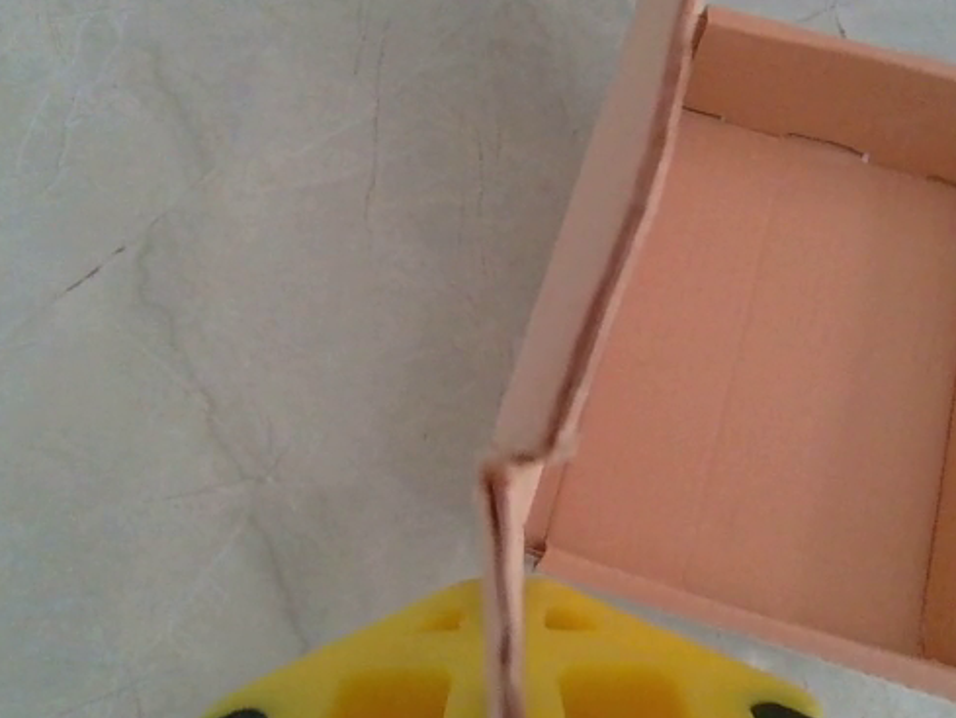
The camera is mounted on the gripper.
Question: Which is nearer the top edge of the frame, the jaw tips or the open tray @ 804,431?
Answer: The open tray @ 804,431

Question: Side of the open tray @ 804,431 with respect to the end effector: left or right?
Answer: Right

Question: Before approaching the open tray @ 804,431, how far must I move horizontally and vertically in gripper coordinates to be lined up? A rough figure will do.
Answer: Right 0.08 m, down 0.04 m

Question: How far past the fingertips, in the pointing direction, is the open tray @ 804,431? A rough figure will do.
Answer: 0.11 m

